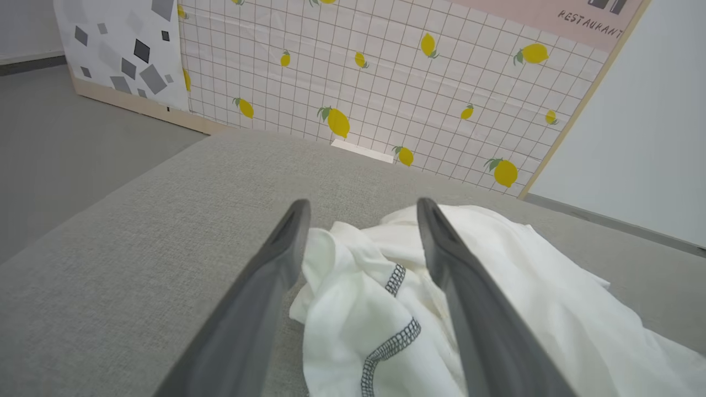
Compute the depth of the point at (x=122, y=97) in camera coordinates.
The depth is 107.8 cm.
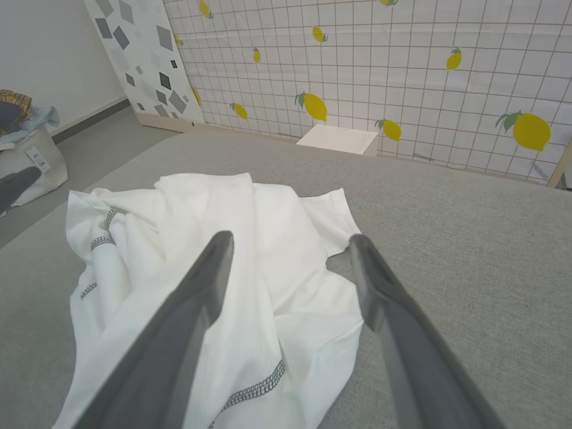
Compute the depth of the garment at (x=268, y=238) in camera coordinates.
The depth is 27.4 cm.
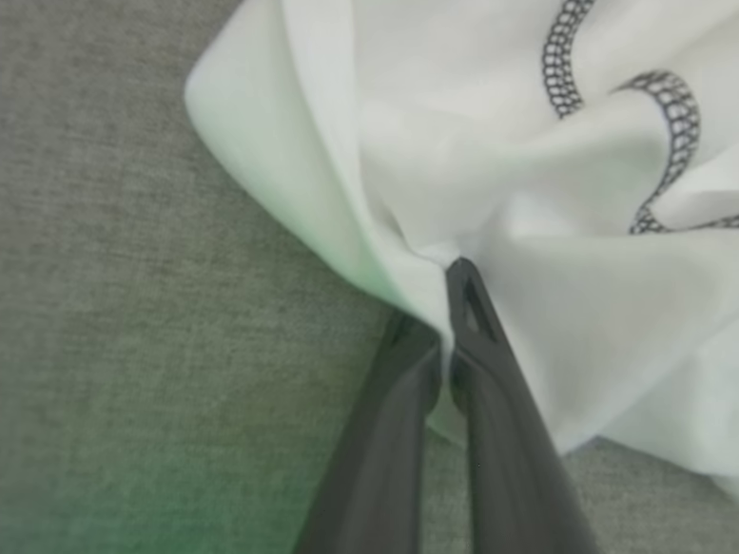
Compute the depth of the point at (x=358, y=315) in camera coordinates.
The depth is 9.8 cm.
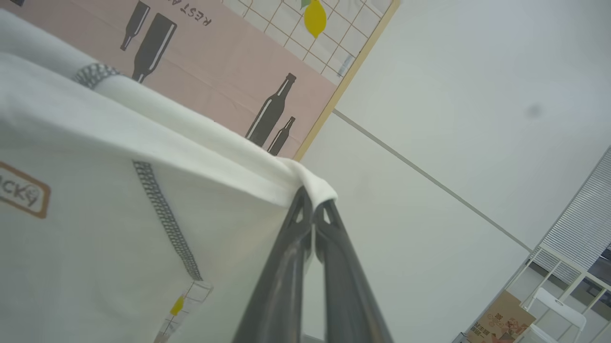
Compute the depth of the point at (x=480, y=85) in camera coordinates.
The depth is 76.5 cm.
